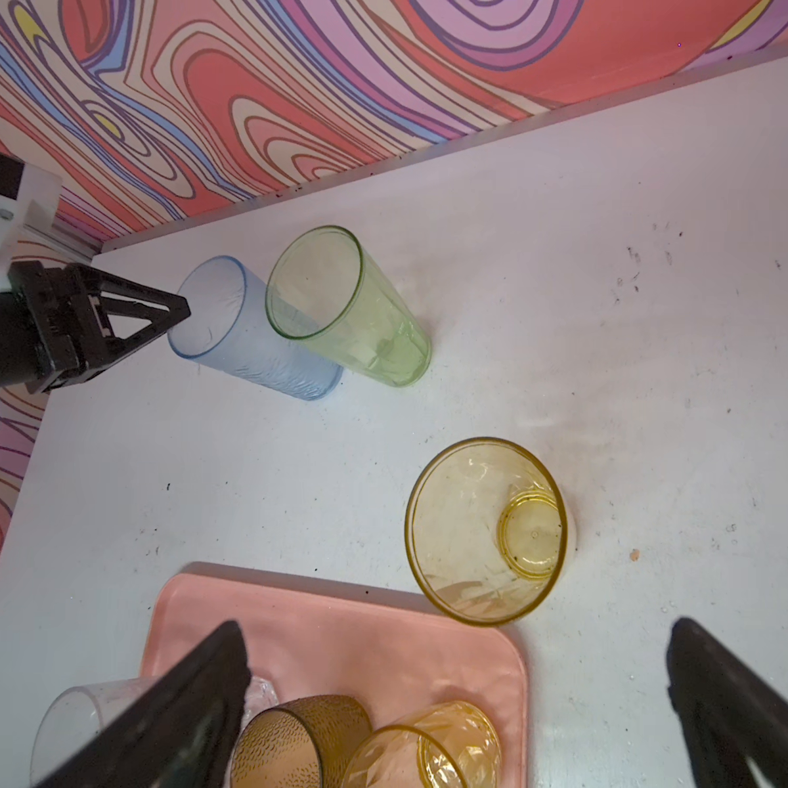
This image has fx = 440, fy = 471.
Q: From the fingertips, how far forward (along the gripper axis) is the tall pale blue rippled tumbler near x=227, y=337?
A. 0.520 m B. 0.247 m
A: B
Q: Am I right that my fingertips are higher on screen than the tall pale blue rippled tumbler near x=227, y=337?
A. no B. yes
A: A
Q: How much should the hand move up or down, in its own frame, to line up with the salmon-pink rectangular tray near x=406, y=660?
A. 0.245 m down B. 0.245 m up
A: A
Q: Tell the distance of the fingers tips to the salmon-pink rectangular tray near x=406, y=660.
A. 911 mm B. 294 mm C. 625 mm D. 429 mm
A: B
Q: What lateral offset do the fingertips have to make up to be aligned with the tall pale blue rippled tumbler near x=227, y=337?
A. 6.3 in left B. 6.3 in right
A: A
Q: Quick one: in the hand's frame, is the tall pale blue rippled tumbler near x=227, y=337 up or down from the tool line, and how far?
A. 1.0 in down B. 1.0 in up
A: A
